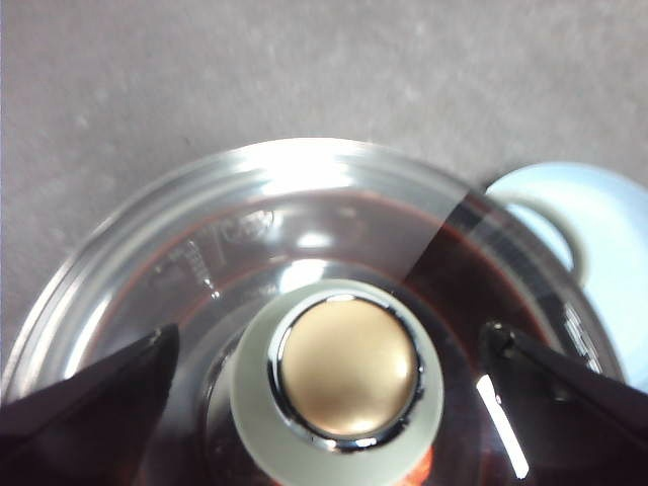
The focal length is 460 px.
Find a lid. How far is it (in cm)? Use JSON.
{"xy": [268, 240], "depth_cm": 25.2}
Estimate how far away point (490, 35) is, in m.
0.479
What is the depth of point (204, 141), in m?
0.392
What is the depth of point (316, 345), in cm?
13.5
